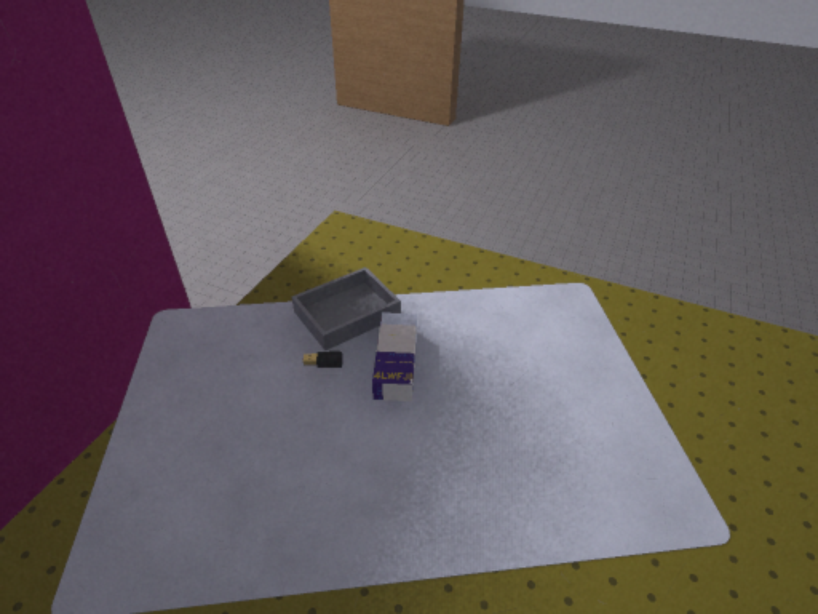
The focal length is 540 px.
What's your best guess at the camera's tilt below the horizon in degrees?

42 deg

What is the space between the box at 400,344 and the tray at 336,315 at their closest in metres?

0.006 metres

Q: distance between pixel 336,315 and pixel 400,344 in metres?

0.087 metres

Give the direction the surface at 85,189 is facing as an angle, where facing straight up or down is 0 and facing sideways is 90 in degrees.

90 deg

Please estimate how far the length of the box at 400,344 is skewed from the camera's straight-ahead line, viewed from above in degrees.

3 deg

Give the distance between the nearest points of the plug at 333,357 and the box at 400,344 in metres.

0.031 metres

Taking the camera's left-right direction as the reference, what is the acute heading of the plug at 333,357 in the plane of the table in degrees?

2 deg

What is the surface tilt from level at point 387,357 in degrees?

0 deg

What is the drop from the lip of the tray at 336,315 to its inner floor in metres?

0.016 metres

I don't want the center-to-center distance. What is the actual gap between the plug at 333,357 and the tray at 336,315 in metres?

0.009 metres

